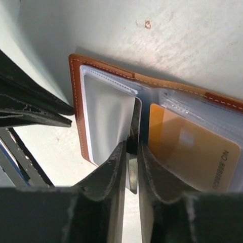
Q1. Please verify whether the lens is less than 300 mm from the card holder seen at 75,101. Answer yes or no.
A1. Yes.

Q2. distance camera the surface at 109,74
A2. Its depth is about 143 mm.

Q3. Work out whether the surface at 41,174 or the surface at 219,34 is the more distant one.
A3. The surface at 41,174 is farther.

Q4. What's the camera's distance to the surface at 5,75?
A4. Roughly 145 mm.

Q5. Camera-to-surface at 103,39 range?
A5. 142 mm.

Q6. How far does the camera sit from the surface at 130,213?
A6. Roughly 218 mm from the viewpoint.

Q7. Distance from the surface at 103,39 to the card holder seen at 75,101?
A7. Around 61 mm.

